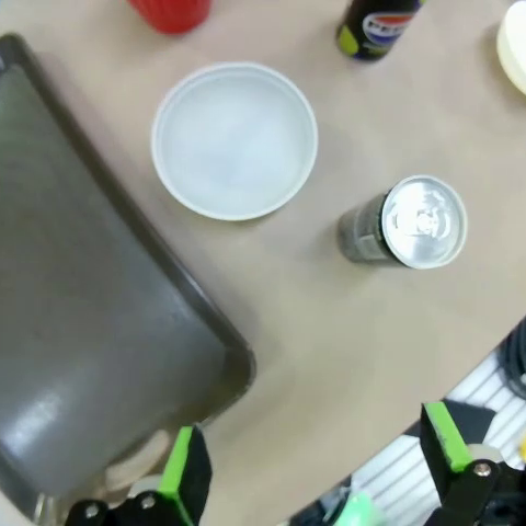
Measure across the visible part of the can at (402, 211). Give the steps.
True size ≈ 4.5 cm
Endpoints: (402, 180), (402, 264)
Size in the image = 264 - 180 = 84 px
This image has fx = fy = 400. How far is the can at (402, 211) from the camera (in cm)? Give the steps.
Distance from the camera = focal length · true size / size in the image = 400 · 4.5 / 84 = 21.4 cm
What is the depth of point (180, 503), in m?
0.095
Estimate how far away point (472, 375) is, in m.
0.492
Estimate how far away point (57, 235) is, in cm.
28.1
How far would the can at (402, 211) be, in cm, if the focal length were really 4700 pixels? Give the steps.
Distance from the camera = focal length · true size / size in the image = 4700 · 4.5 / 84 = 251.8 cm
